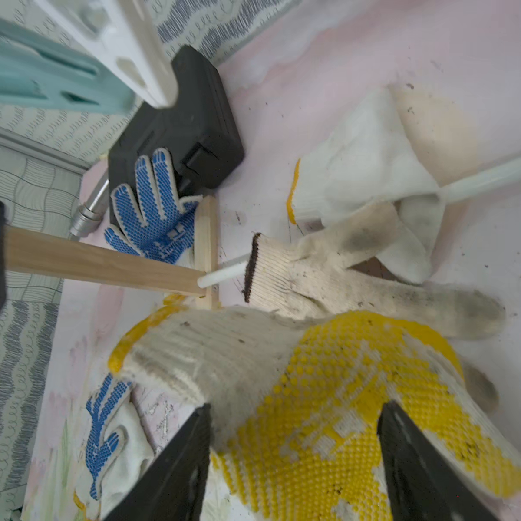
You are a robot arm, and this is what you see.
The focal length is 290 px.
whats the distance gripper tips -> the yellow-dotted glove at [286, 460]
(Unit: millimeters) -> About 16 millimeters straight-line.
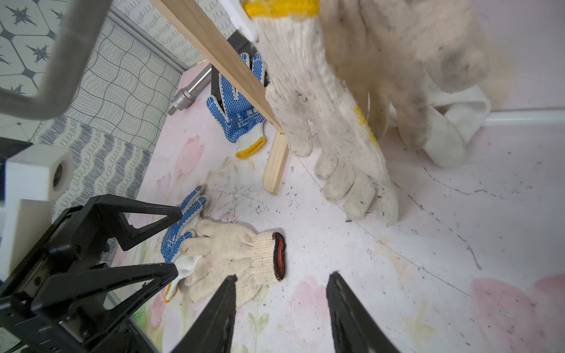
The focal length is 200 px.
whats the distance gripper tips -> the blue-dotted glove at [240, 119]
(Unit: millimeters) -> About 369 millimeters straight-line.
